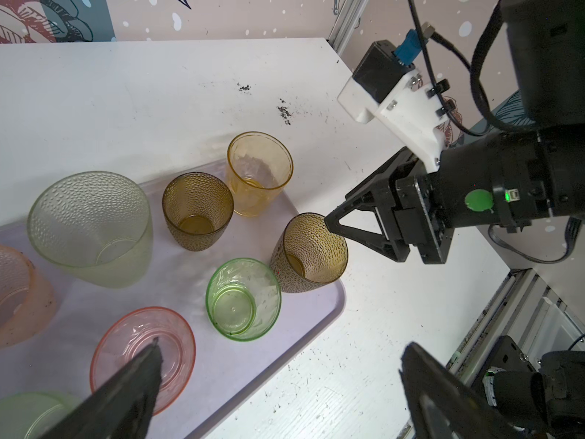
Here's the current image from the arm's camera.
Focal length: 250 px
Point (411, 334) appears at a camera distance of 39 cm.
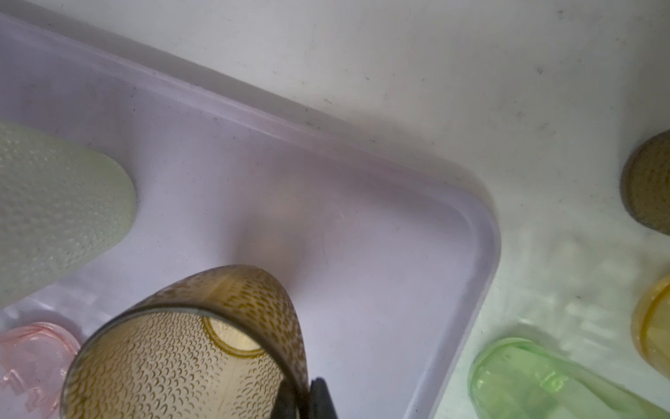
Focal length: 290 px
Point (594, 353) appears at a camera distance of 19 cm.
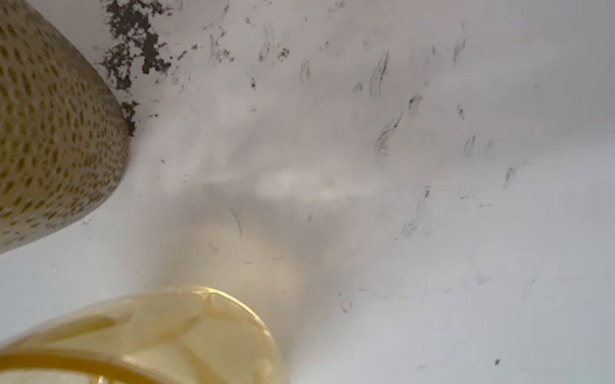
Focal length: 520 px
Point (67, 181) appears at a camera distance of 13 cm.
